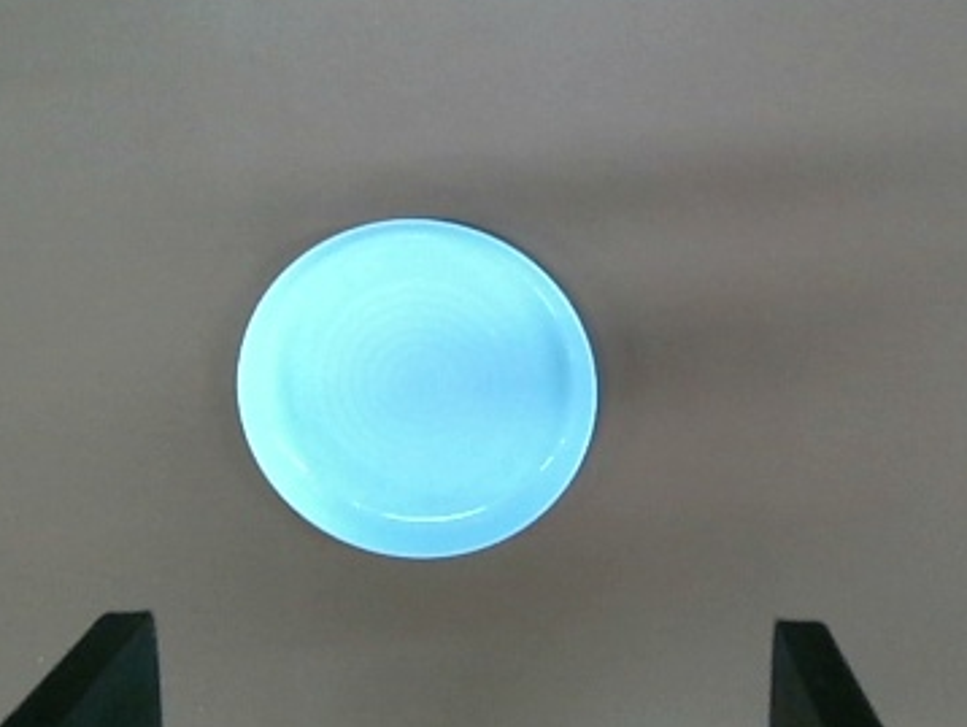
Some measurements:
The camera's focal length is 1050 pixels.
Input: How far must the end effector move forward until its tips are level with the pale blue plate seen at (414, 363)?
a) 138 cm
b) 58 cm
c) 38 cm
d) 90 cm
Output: c
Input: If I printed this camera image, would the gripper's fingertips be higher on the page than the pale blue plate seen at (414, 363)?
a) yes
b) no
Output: b
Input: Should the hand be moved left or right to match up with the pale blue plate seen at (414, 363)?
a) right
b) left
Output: b
